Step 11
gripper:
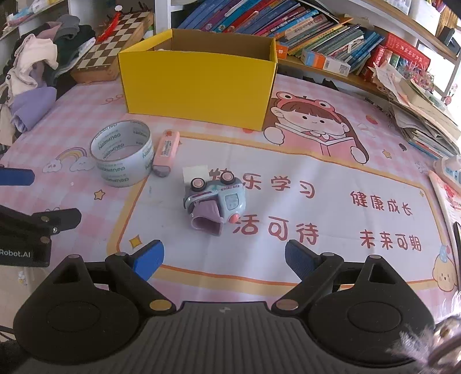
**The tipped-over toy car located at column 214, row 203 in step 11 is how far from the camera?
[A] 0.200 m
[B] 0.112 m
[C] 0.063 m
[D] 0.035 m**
[A] 0.200 m

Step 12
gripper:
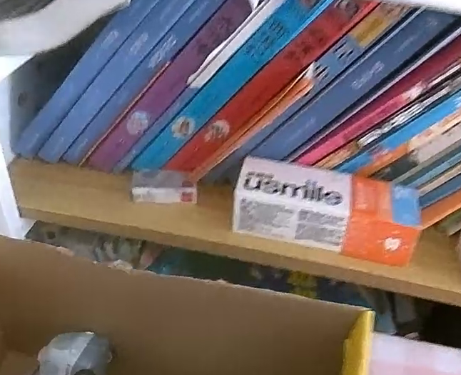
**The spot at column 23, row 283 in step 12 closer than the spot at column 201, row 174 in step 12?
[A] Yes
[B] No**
[A] Yes

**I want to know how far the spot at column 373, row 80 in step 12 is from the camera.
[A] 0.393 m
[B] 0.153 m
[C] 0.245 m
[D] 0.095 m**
[A] 0.393 m

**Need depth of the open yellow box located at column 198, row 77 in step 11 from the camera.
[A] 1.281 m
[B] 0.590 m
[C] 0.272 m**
[C] 0.272 m

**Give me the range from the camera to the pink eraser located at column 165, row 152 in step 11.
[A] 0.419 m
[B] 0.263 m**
[B] 0.263 m

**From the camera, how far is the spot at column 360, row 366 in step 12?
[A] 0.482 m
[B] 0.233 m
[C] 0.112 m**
[B] 0.233 m

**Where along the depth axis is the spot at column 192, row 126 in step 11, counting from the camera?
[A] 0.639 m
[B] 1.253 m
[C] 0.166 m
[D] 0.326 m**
[D] 0.326 m

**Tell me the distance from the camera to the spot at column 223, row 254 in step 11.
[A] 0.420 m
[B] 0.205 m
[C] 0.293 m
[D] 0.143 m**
[B] 0.205 m

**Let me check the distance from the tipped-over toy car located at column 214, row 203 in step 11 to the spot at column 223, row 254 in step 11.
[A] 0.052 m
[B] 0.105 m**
[A] 0.052 m

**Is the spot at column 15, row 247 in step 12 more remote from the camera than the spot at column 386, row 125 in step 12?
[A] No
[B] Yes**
[A] No

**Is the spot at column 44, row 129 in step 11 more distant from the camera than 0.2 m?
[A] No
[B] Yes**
[B] Yes

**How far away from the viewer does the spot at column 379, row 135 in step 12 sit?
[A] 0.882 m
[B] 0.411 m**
[B] 0.411 m

